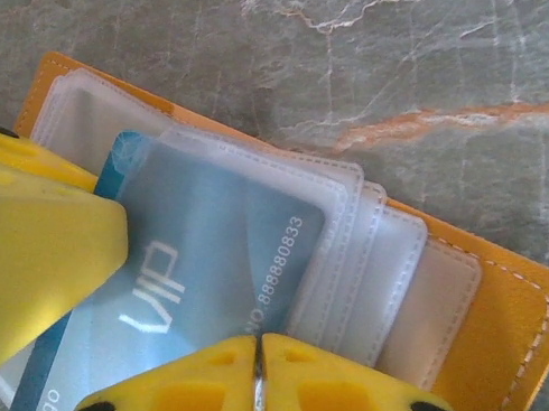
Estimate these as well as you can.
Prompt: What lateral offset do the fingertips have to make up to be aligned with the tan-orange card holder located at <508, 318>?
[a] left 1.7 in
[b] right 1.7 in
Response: b

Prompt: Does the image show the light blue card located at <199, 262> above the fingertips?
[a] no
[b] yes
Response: b

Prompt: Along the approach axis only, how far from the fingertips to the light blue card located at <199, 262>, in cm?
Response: 1.2 cm

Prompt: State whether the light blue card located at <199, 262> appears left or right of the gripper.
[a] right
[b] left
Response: b

